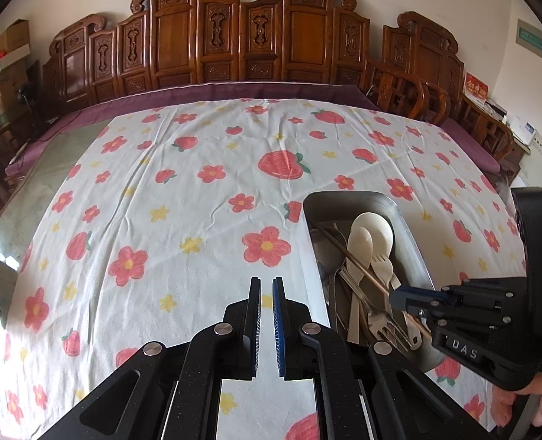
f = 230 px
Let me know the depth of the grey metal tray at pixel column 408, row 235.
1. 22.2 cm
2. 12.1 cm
1.
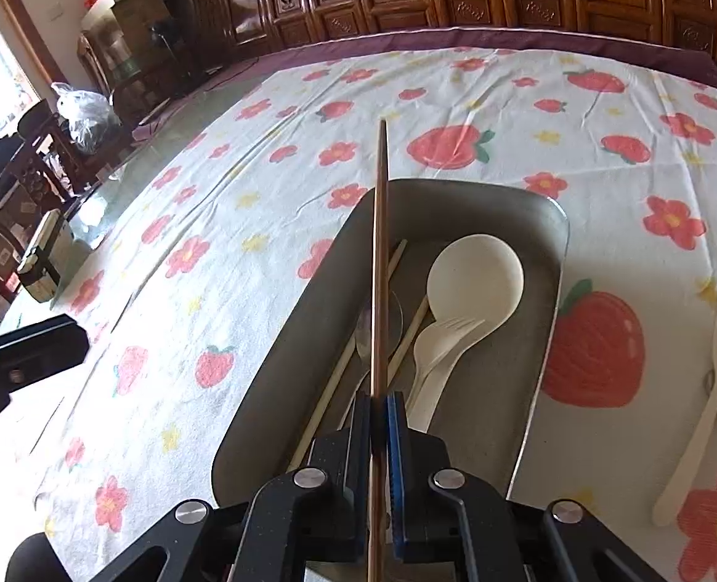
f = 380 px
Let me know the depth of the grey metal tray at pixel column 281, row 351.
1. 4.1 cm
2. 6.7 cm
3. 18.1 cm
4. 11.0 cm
3.
